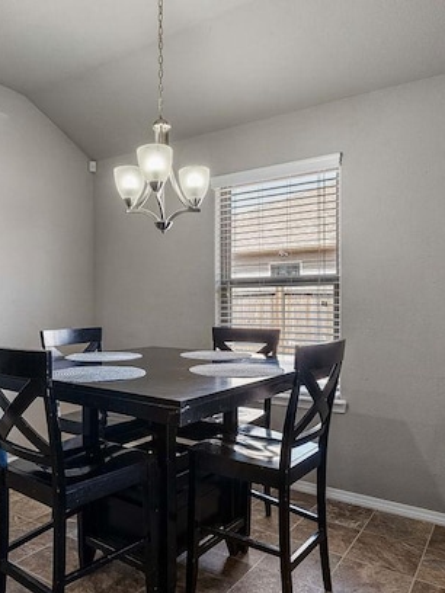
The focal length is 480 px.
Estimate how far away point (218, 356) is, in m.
2.64
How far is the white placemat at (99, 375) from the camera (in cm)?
199.3
